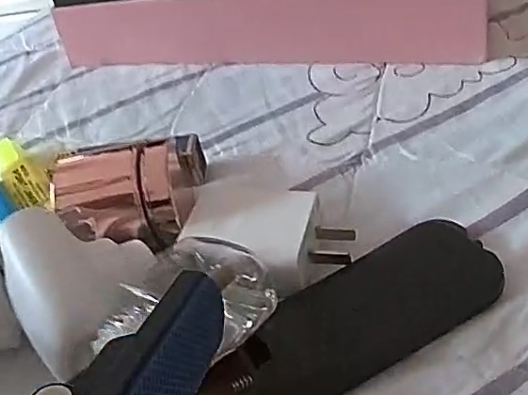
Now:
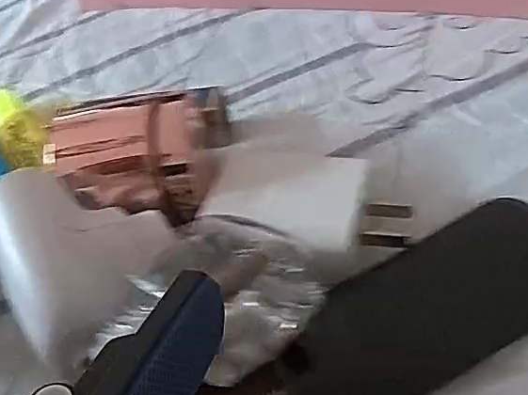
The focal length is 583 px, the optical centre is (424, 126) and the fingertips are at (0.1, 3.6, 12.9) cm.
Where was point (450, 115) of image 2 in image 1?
[394, 151]
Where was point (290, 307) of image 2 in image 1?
[252, 309]
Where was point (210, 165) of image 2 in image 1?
[187, 200]
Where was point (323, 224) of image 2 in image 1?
[280, 244]
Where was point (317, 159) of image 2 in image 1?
[278, 192]
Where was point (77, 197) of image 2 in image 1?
[75, 230]
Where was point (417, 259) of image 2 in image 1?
[357, 272]
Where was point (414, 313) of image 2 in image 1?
[354, 314]
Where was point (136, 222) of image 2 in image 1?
[125, 249]
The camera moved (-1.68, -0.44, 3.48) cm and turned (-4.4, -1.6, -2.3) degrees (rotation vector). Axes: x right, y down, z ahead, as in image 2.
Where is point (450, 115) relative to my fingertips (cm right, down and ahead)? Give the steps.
Match in image 1: (394, 151)
Lens distortion: small
With the camera's turn undone = (394, 151) rotated by (4.4, 1.6, 2.3) degrees = (410, 105)
Shift in x = 410 - 450 = -40 px
Pixels from centre = 410 - 424 = -14 px
Depth = (focal length * move right - pixels from centre * move ahead) / shift = (583 * (-1.68) - (-14) * 3.48) / (-40) = (-979.44 - (-48.72)) / (-40) = -930.72 / (-40) = 23.3 cm
Right of the camera = (x - centre x) * depth / focal length = (450 - 424) * 23.3 / 583 = 1.0 cm
Down from the camera = (y - centre y) * depth / focal length = (115 - 126) * 23.3 / 583 = -0.4 cm
From the fingertips = (right, down, depth) - fingertips = (1.0, -0.4, 23.3) - (0.1, 3.6, 12.9) = (0.9, -4.0, 10.4) cm
Between the fingers? no
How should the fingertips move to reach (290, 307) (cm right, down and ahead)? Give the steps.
Match in image 1: (252, 309)
Lens distortion: too large to triangulate
Depth ≈ 14.0 cm
Right of the camera ≈ -3.4 cm
Down from the camera ≈ 4.6 cm
From the fingertips = (right, down, depth) - fingertips = (-3.4, 4.6, 14.0) - (0.1, 3.6, 12.9) = (-3.5, 1.0, 1.1) cm
Between the fingers? maybe
